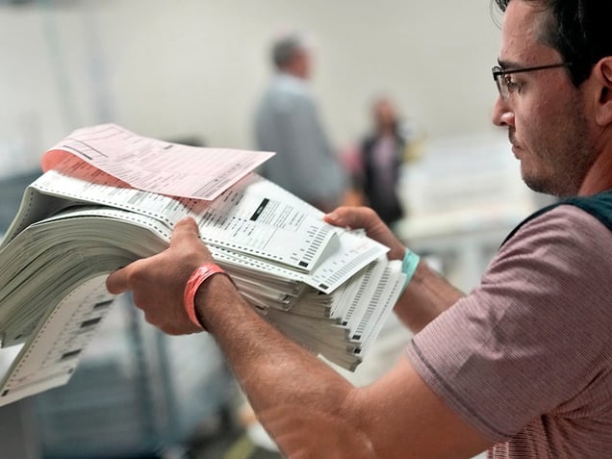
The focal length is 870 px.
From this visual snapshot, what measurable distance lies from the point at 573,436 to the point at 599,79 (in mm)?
359

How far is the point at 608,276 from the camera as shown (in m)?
0.78

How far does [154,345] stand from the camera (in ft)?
9.59

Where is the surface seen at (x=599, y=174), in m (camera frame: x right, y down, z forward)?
(0.32, -0.06, 0.94)

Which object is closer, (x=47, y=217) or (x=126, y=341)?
(x=47, y=217)

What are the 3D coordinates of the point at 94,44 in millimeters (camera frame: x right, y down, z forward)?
(-1040, -910, 4272)

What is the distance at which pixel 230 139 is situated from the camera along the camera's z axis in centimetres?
493

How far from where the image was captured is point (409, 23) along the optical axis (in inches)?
226

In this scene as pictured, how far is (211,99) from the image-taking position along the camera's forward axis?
565 cm

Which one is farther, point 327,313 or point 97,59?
point 97,59

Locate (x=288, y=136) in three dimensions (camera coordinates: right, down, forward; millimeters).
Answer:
(-71, -372, 3451)

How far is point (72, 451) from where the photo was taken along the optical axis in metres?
2.98

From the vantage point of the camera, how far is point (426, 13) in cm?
569

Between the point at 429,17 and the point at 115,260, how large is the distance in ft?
16.5

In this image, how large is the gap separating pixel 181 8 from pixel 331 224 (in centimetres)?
461

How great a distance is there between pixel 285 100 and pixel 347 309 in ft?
9.23

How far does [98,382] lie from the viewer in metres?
2.88

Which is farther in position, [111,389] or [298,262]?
[111,389]

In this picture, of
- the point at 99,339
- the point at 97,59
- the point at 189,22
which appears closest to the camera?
the point at 99,339

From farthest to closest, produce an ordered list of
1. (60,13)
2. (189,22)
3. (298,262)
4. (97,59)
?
(189,22) → (97,59) → (60,13) → (298,262)

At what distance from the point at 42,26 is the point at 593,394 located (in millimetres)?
3229

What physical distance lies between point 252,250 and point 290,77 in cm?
329

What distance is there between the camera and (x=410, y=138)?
489cm
